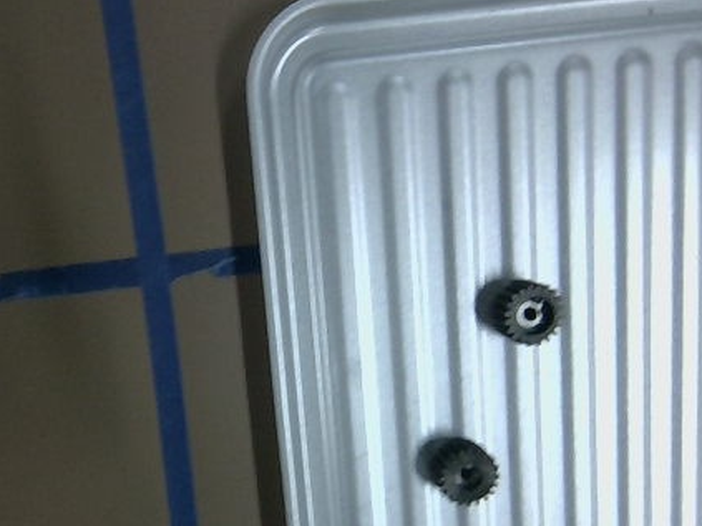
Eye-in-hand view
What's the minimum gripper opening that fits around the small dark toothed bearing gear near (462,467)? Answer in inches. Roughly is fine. about 1 inch
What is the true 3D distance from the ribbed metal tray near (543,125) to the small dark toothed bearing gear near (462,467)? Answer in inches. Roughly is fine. about 5 inches
